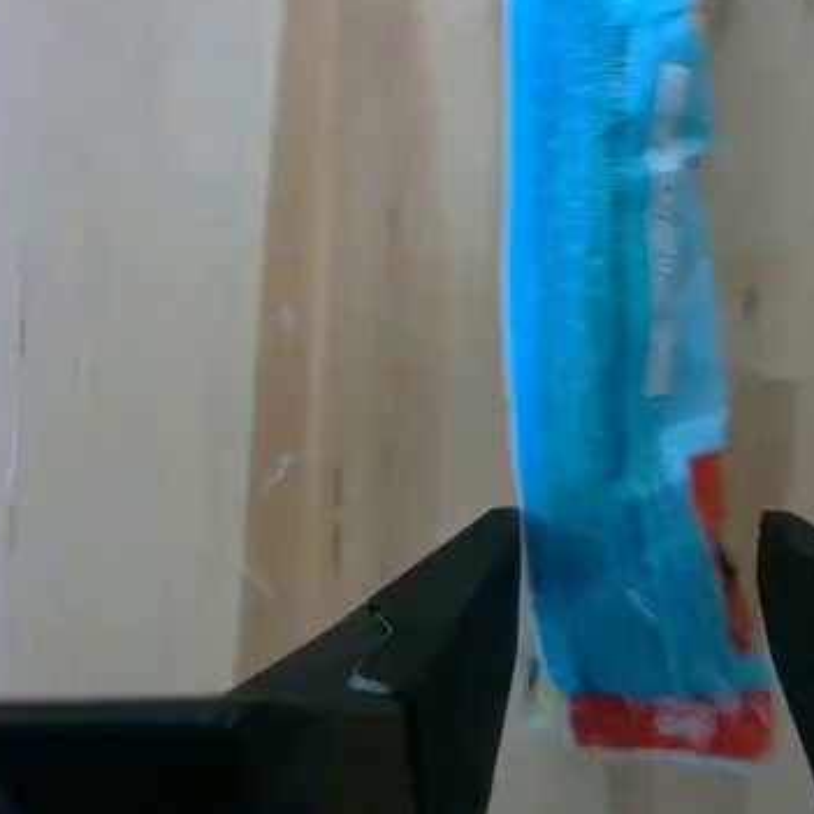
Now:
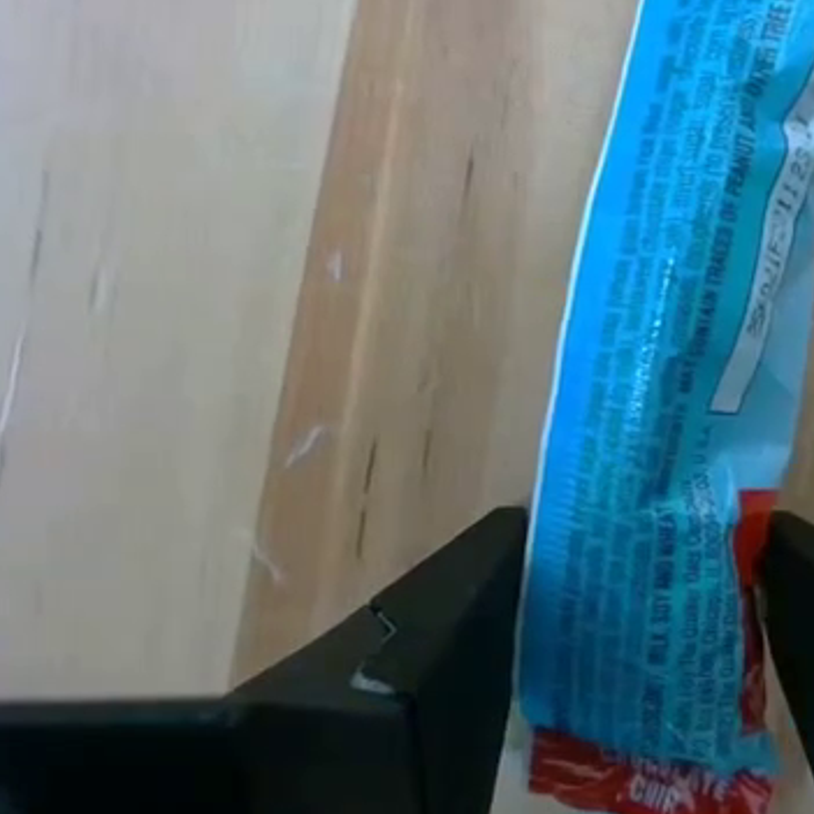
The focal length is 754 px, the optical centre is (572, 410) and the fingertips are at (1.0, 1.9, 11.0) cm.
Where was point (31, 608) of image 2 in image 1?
[51, 638]
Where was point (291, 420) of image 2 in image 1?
[263, 453]
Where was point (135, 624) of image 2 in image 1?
[146, 643]
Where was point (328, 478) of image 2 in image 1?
[302, 500]
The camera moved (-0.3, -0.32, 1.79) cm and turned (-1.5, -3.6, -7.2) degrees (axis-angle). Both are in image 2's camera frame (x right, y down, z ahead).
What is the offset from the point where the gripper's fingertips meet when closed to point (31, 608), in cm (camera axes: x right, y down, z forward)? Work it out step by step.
Same point in image 1: (51, 638)
Lens distortion: small
Corrected for the turn = (51, 638) rotated by (1.5, 3.6, 7.2) degrees = (99, 547)
Shift in x = 99 − 31 = 68 px
Pixels from centre = 99 − 572 = -473 px
Depth = (focal length × move right − pixels from centre × move ahead) / shift = (754 × (-0.3) − (-473) × 1.79) / 68 = (-226.2 − (-846.67)) / 68 = 620.47 / 68 = 9.1 cm
Right of the camera = (x − centre x) × depth / focal length = (31 − 572) × 9.1 / 754 = -6.5 cm
Down from the camera = (y − centre y) × depth / focal length = (608 − 410) × 9.1 / 754 = 2.4 cm
From the fingertips = (right, down, depth) − fingertips = (-6.5, 2.4, 9.1) − (1.0, 1.9, 11.0) = (-7.5, 0.5, -1.9) cm
If I closed now, would that point be between the fingertips? no
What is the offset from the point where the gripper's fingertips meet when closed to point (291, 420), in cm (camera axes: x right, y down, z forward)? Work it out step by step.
Same point in image 1: (263, 453)
Lens distortion: small
Corrected for the turn = (263, 453) rotated by (1.5, 3.6, 7.2) degrees = (315, 397)
Shift in x = 315 − 291 = 24 px
Pixels from centre = 315 − 572 = -257 px
Depth = (focal length × move right − pixels from centre × move ahead) / shift = (754 × (-0.3) − (-257) × 1.79) / 24 = (-226.2 − (-460.03)) / 24 = 233.83 / 24 = 9.7 cm
Right of the camera = (x − centre x) × depth / focal length = (291 − 572) × 9.7 / 754 = -3.6 cm
Down from the camera = (y − centre y) × depth / focal length = (420 − 410) × 9.7 / 754 = 0.1 cm
From the fingertips = (right, down, depth) − fingertips = (-3.6, 0.1, 9.7) − (1.0, 1.9, 11.0) = (-4.6, -1.8, -1.3) cm
If I closed now, would that point be between the fingertips? no
